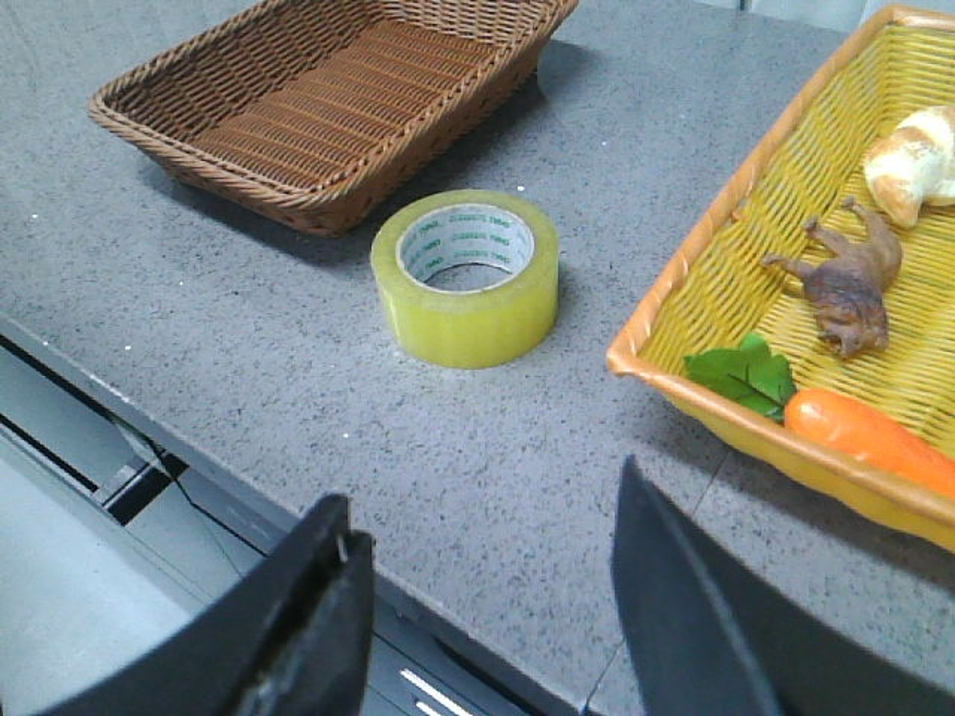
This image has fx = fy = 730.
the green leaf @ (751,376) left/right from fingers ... 12.7 cm right
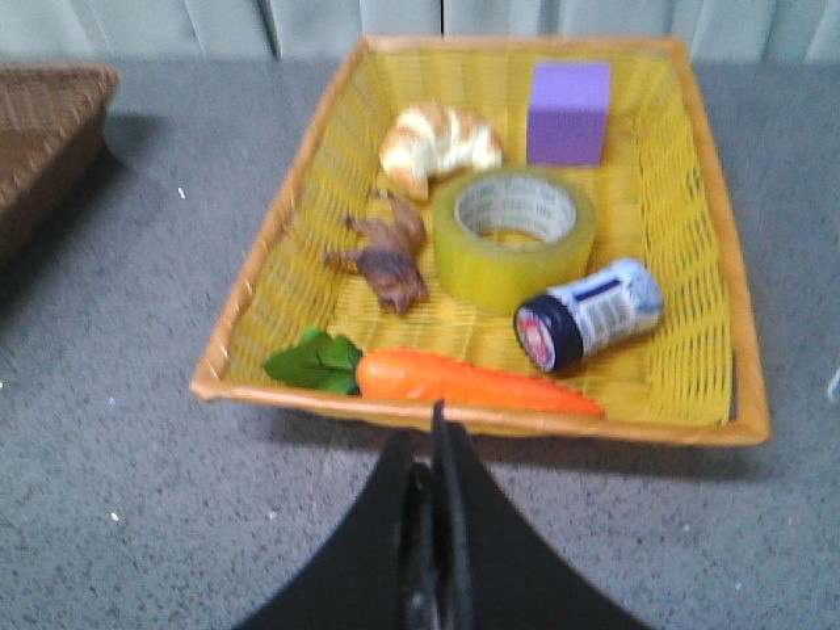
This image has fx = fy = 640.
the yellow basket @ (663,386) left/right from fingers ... 13.8 cm right
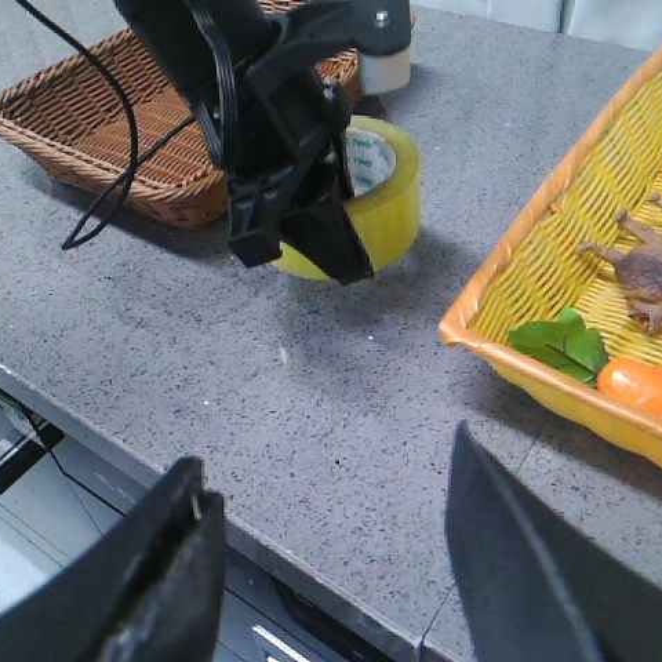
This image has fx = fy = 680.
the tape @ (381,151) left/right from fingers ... 3.4 cm right
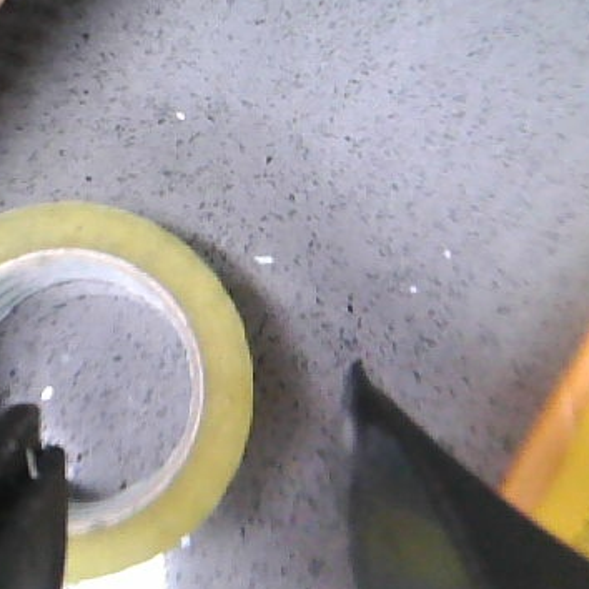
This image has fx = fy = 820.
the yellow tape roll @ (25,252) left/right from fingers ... 5.1 cm left
